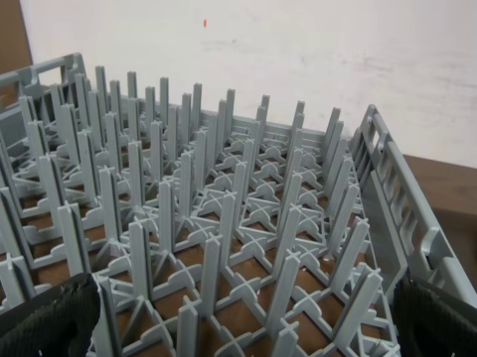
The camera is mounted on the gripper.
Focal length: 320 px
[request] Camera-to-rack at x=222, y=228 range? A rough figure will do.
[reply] 11 inches
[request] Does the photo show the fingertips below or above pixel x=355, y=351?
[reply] above
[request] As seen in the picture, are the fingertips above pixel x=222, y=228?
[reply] no
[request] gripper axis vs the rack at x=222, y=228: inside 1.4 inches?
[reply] no
